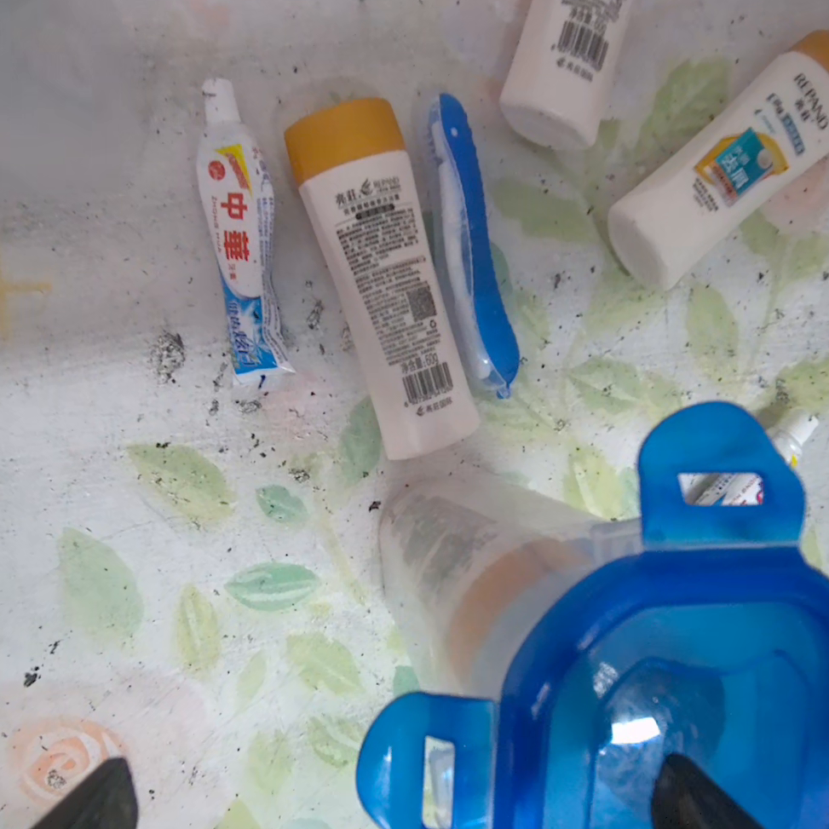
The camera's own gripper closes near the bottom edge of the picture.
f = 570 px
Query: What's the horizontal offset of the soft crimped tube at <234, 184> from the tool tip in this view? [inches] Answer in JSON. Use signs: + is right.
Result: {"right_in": -2}
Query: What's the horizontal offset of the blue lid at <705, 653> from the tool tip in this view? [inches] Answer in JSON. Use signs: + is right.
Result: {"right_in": 2}
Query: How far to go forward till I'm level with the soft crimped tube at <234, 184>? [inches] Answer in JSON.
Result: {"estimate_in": 6}
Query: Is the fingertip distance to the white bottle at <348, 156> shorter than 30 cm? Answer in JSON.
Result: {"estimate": true}
